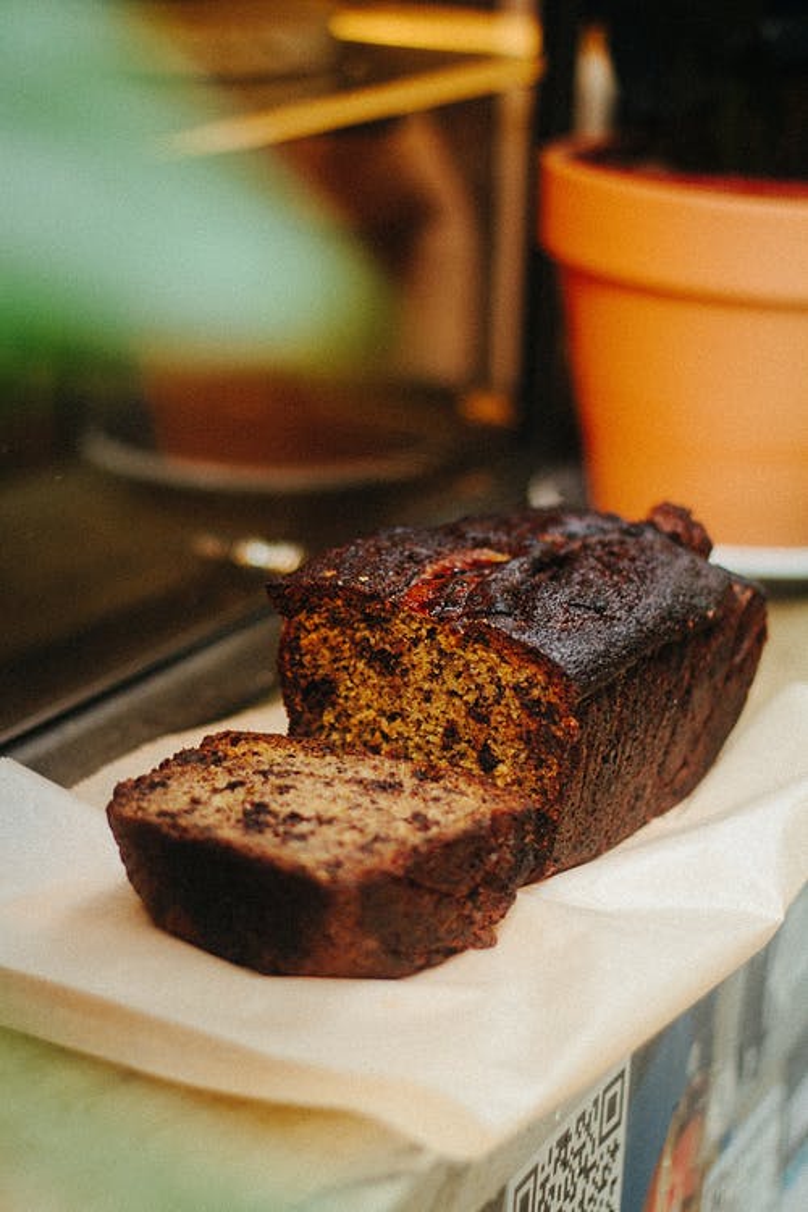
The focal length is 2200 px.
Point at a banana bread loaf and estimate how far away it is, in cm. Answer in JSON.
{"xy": [530, 660], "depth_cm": 71.5}
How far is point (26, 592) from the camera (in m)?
0.887
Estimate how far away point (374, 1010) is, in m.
0.639
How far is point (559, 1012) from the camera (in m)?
0.644
